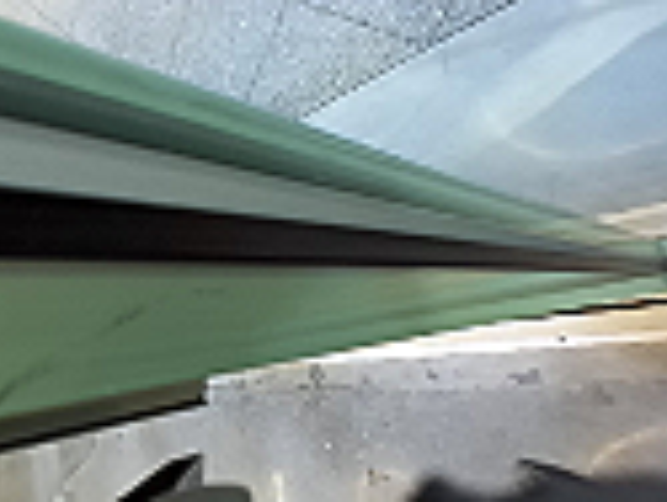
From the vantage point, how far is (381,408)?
3.726ft

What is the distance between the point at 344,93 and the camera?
1141 mm

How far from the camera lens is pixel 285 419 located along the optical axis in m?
1.326

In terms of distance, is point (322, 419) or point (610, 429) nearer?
point (610, 429)

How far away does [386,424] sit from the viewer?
3.695ft

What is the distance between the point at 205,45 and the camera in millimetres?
1374

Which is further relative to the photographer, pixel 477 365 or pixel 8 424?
pixel 477 365

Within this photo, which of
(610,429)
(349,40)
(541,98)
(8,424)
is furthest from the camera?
(349,40)

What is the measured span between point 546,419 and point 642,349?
206 mm

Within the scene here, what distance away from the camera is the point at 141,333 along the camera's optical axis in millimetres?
142

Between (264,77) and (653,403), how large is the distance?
3.538 feet

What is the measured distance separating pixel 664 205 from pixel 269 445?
109.5 centimetres

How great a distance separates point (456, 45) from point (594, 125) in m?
0.332

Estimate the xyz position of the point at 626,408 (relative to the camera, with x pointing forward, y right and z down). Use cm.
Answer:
(83.7, 48.3, 26.1)

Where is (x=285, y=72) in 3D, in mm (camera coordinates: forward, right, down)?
(1216, -123, -454)

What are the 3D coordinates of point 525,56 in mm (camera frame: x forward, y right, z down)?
(991, 380, -389)

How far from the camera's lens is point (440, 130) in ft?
3.589

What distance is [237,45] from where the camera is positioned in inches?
51.14

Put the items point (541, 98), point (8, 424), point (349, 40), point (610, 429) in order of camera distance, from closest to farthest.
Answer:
point (8, 424) < point (610, 429) < point (541, 98) < point (349, 40)

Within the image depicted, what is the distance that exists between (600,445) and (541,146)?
1.808 ft

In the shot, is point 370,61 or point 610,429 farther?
point 370,61

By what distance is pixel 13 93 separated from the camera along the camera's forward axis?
12.5 centimetres

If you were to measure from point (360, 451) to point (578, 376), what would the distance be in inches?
20.98
